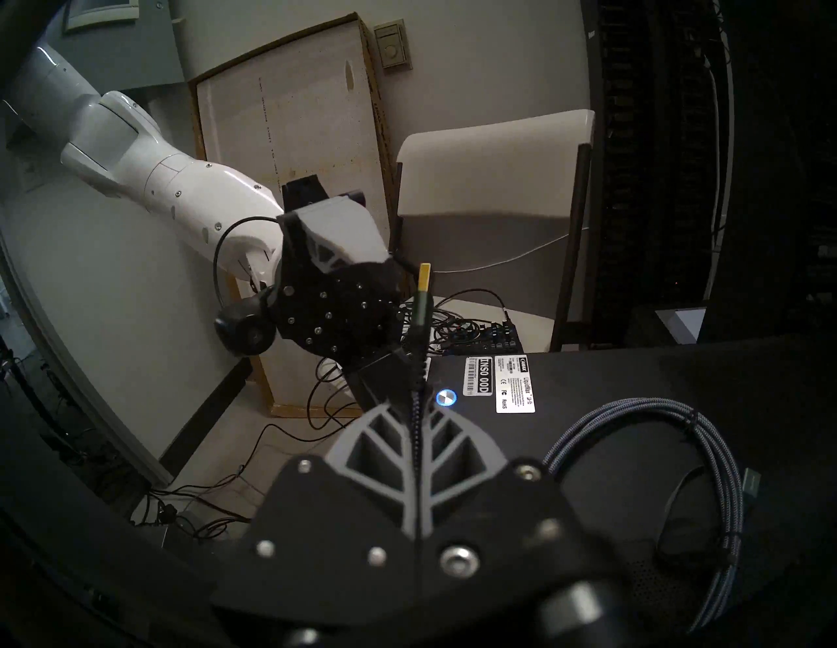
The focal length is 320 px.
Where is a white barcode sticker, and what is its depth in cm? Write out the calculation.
Position in the image: (512, 376)
Endpoints: (496, 385), (531, 383)
Span in pixels = √((531 - 496)² + (385 - 383)²) = 35 px
True span ≈ 3.0 cm
Distance = focal length · true span / span in pixels = 320 · 3.0 / 35 = 27.4 cm
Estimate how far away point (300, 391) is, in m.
1.241
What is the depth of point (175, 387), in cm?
110.1
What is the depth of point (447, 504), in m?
0.068
